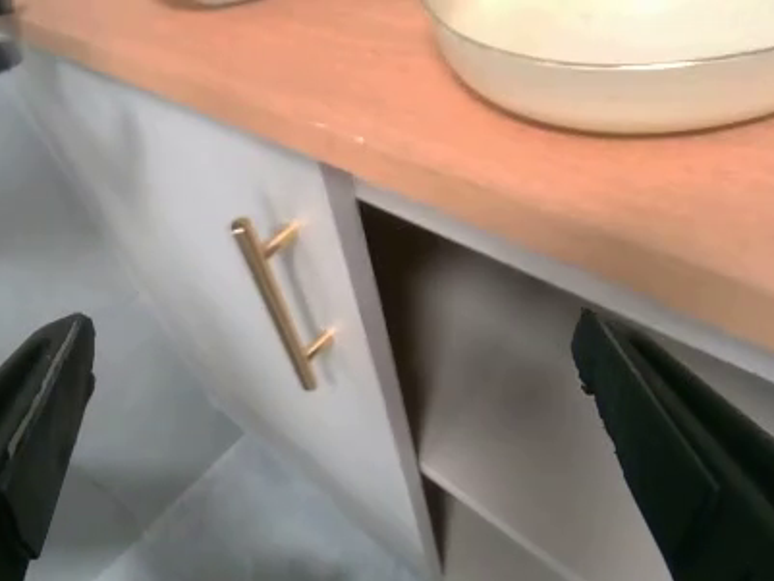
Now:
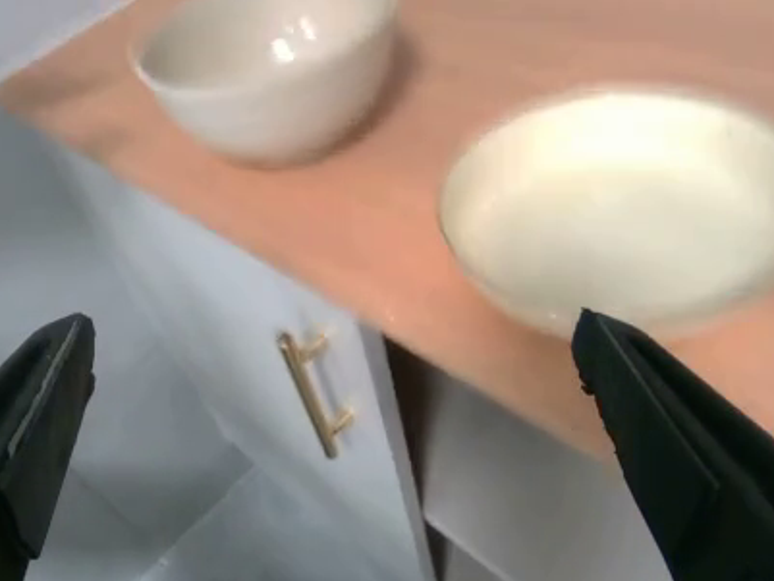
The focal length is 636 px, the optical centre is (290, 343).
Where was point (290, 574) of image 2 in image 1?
[281, 545]
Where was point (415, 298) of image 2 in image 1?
[389, 114]
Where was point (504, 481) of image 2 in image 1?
[509, 424]
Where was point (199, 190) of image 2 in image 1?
[134, 40]
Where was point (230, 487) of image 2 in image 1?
[218, 455]
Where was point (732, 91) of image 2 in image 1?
out of view
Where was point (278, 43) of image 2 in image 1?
out of view
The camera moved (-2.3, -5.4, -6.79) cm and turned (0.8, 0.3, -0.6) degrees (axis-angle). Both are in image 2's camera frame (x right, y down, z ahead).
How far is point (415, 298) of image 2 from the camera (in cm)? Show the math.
In image 1: (389, 114)
Lens distortion: small
Corrected for the turn = (389, 114) rotated by (-0.8, -0.3, 0.6) degrees = (387, 125)
Disparity in y = 125 - 298 = -173 px
Pixels from centre = 125 - 343 = -218 px
Depth = (focal length · move down - pixels from centre · move ahead) / disparity = (636 · (-5.4) - (-218) · (-6.79)) / (-173) = (-3434.4 - 1480.22) / (-173) = -4914.62 / (-173) = 28.4 cm
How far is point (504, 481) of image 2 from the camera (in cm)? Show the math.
In image 1: (509, 424)
Lens distortion: small
Corrected for the turn = (509, 424) rotated by (-0.8, -0.3, 0.6) degrees = (505, 435)
Disparity in y = 435 - 481 = -46 px
Pixels from centre = 435 - 343 = 92 px
Depth = (focal length · move down - pixels from centre · move ahead) / disparity = (636 · (-5.4) - 92 · (-6.79)) / (-46) = (-3434.4 - (-624.68)) / (-46) = -2809.72 / (-46) = 61.1 cm
